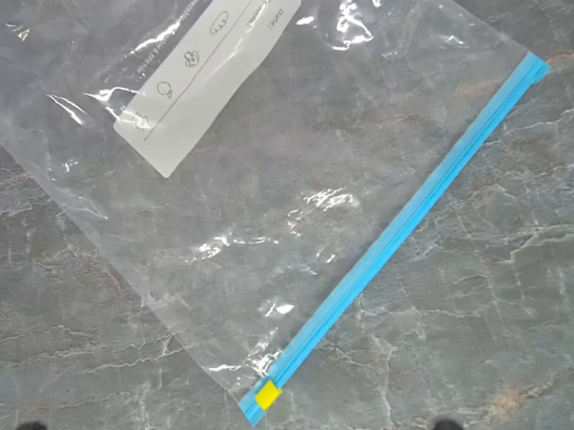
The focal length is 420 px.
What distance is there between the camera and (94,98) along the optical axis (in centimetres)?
29.5

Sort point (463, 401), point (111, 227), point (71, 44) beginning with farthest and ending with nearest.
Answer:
point (71, 44) > point (111, 227) > point (463, 401)

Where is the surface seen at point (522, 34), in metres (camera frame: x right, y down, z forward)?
(0.141, -0.104, 0.282)

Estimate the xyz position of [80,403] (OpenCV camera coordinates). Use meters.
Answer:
(-0.138, 0.118, 0.268)

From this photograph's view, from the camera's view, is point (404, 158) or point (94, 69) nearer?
point (404, 158)

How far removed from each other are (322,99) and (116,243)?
166mm

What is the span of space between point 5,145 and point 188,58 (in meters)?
0.154

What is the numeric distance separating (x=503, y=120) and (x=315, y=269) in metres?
0.140

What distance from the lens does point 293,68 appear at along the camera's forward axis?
0.287 m

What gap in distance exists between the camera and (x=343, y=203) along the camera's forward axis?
273 mm

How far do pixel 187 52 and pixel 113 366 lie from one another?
21.0 cm

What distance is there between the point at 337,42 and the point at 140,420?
0.265m

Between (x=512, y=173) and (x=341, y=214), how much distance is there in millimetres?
100

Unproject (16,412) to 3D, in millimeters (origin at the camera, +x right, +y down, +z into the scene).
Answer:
(-186, 127, 270)

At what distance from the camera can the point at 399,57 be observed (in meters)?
0.284

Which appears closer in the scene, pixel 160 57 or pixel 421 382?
pixel 421 382

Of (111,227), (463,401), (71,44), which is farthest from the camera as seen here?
(71,44)

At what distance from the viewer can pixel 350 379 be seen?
26.0 cm

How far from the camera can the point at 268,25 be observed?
0.293 m

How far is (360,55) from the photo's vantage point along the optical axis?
286mm

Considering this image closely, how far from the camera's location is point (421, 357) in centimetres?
25.9

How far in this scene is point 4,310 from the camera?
0.918 feet

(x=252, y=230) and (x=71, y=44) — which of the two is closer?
(x=252, y=230)
